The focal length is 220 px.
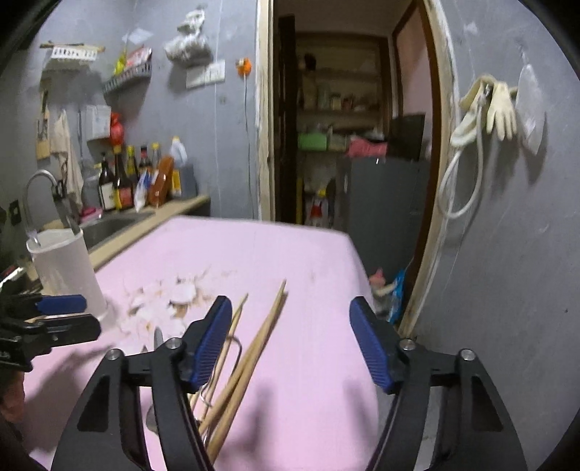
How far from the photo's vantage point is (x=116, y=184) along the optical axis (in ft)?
2.15

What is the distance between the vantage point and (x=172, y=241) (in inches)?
17.29

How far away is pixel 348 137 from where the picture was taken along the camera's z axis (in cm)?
171.9

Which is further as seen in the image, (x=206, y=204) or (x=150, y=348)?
(x=206, y=204)

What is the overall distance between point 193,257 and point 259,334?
0.22 meters

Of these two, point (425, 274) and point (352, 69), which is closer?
point (425, 274)

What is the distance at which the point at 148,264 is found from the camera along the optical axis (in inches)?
14.03

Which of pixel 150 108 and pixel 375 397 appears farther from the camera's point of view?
pixel 150 108

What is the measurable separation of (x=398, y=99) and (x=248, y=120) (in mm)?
1457

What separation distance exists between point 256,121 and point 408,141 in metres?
0.92

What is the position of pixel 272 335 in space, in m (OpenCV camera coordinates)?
(-0.016, 0.101, 0.226)

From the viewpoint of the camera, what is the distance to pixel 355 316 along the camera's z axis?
102 millimetres

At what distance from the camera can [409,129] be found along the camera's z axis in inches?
41.10

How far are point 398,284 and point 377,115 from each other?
146.8 centimetres

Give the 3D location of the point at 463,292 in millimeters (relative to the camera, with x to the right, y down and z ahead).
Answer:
(691, 200, 661)

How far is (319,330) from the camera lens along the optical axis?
9.12 inches

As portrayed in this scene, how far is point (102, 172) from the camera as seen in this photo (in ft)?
2.14

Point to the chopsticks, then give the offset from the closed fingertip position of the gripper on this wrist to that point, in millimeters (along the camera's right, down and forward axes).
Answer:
(250,348), offset (-38, 71, 76)
